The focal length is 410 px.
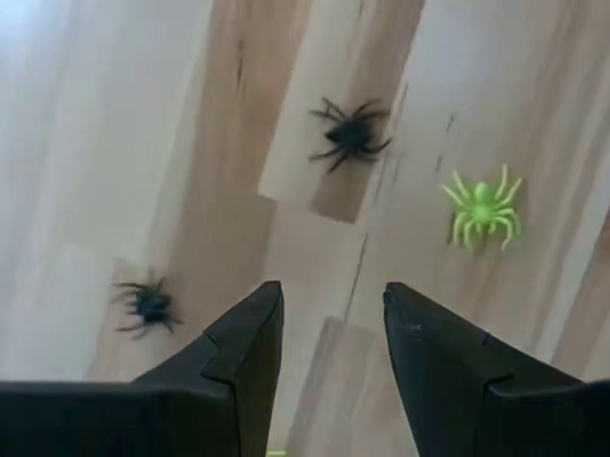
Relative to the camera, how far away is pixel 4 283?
0.650ft

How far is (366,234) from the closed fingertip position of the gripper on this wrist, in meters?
0.062

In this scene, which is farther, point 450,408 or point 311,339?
point 311,339

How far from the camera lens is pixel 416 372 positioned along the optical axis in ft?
0.273

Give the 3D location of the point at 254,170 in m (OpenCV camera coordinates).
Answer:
(-0.021, -0.024, 0.173)

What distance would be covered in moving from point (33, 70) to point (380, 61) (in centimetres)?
15.9

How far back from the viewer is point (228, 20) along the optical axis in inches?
6.79

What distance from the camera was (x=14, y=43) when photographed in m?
0.191

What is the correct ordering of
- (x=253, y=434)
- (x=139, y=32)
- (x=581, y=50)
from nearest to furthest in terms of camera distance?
(x=253, y=434) → (x=581, y=50) → (x=139, y=32)

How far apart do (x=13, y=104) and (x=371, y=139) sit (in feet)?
0.553

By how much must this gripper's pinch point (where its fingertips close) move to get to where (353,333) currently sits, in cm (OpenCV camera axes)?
(1.1, 2.3, 6.0)

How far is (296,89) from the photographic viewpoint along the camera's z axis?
0.169 meters

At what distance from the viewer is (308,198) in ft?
0.558

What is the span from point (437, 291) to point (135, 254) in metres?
0.132

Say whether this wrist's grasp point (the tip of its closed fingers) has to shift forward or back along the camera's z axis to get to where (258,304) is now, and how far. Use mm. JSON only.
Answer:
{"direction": "back", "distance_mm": 21}

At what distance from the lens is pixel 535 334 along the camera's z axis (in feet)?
0.515

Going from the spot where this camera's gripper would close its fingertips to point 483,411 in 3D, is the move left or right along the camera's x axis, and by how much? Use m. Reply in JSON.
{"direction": "right", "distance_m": 0.017}

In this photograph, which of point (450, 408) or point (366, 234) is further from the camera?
point (366, 234)

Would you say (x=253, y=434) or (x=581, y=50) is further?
(x=581, y=50)

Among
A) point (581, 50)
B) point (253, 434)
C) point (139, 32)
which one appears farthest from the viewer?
point (139, 32)

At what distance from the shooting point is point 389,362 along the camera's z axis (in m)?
0.167

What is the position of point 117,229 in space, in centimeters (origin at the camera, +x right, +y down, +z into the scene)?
(-8.5, 0.0, 18.6)

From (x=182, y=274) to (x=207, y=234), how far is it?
0.072ft

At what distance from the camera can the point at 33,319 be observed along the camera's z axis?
0.196 m

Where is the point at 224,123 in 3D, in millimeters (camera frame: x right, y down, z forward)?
(-34, -44, 175)

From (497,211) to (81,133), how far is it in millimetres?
182

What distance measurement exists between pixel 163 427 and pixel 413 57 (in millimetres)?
160
